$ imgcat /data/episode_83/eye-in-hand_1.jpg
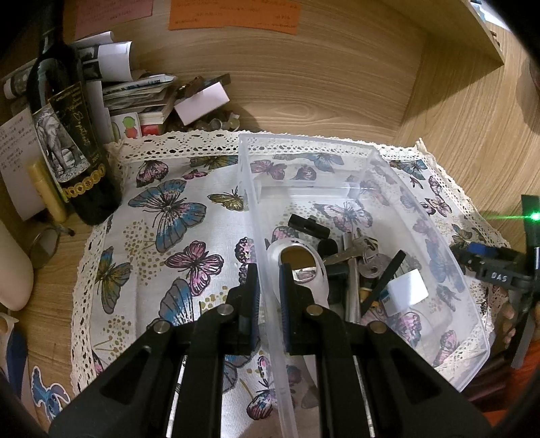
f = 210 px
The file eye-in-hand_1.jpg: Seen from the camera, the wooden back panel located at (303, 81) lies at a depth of 32 cm.
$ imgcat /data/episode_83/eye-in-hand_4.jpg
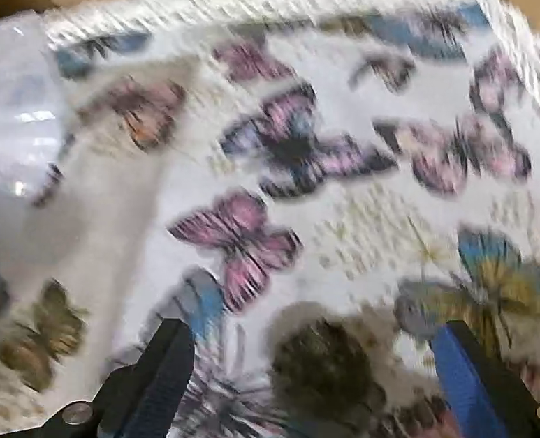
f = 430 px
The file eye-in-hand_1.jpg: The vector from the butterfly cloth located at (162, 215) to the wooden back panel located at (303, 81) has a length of 33 cm.
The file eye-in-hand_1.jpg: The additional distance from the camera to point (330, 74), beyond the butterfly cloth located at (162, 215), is 11 cm.
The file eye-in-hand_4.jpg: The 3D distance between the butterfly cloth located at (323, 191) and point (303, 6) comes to 16 cm.
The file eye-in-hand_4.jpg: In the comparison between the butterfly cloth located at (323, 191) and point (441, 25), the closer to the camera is the butterfly cloth located at (323, 191).
